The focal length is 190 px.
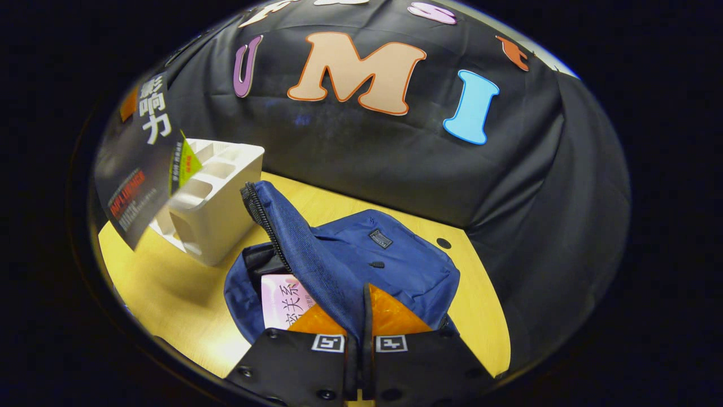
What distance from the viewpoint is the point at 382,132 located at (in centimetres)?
51.3

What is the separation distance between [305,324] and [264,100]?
0.702 meters

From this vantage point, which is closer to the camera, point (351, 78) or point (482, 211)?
point (351, 78)

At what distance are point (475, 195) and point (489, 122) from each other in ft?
1.025

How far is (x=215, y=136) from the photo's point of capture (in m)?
0.549

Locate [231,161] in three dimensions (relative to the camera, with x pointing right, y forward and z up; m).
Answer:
(-0.262, 0.285, 0.107)

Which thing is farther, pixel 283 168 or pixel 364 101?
pixel 283 168

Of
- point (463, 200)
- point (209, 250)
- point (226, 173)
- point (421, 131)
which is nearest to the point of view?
point (209, 250)

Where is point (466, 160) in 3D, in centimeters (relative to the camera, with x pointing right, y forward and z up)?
(35.5, 52.5, 18.8)

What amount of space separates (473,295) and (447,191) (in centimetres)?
40.5

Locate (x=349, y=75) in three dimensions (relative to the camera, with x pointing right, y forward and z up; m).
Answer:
(-0.035, 0.396, 0.444)

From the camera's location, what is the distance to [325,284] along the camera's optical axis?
0.107 metres

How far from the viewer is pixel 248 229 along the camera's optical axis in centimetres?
35.3

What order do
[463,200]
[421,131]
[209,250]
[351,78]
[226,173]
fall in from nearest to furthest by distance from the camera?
[209,250] < [226,173] < [351,78] < [421,131] < [463,200]

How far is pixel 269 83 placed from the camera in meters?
0.414

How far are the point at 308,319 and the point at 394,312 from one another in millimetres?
51

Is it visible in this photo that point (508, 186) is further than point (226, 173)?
Yes

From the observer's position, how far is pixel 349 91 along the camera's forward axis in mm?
435

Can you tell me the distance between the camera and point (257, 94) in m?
0.441

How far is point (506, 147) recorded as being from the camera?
0.469 m

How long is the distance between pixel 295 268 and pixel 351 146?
519mm

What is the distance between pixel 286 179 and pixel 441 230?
623mm

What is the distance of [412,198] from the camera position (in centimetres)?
63.2
